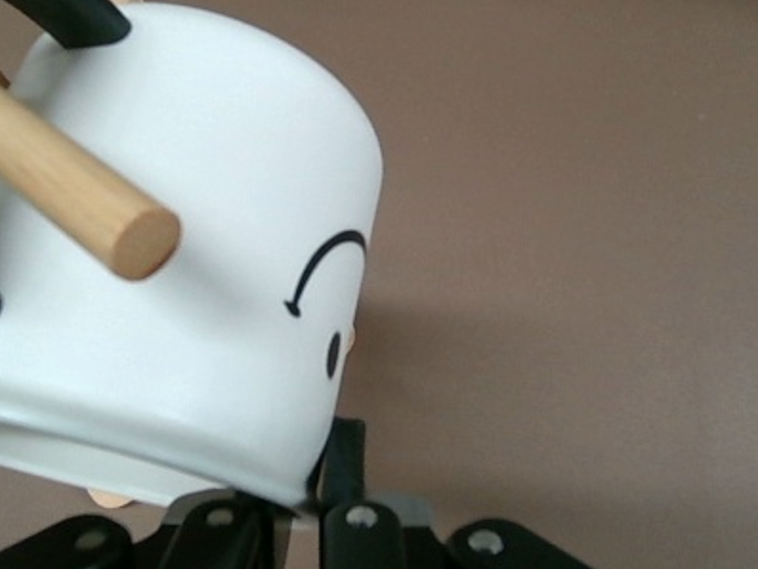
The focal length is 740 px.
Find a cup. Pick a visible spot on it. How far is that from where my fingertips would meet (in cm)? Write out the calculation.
Where the fingertips would meet: at (309, 488), depth ≈ 16.4 cm
Cup: at (172, 382), depth ≈ 12.4 cm
Ahead = object depth − fingertip depth = 12.4 − 16.4 = -4.0 cm
Right of the fingertips ≈ -2.0 cm
Down from the fingertips ≈ -3.3 cm
Distance = √(ahead² + right² + down²) = √((-4.0)² + (-2.0)² + (-3.3)²) = 5.6 cm
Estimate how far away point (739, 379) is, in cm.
42.0
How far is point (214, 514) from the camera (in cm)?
11.9
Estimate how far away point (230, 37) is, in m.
0.148
